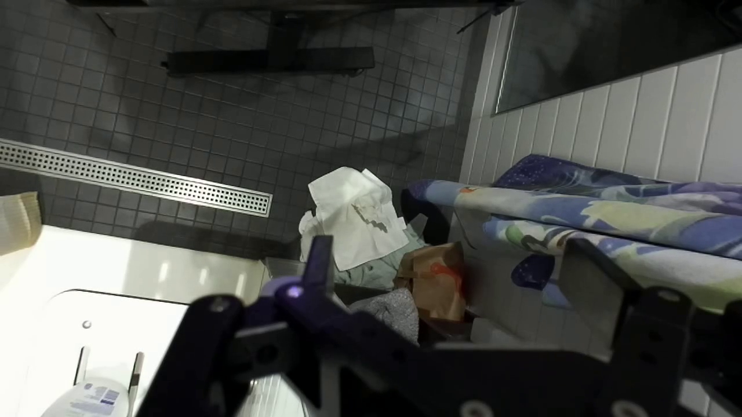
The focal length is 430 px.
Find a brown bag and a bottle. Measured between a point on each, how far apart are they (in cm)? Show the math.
Brown bag: at (435, 278), depth ≈ 115.1 cm
Bottle: at (93, 399), depth ≈ 68.3 cm
Difference in the image plane ≈ 63.2 cm
Depth difference = 115.1 − 68.3 = 46.8 cm
Total distance = √(difference in the image plane² + depth difference²) = √(63.2² + 46.8²) = 78.6 cm
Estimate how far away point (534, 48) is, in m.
1.280
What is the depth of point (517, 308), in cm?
100.6
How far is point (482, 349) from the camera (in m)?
0.097
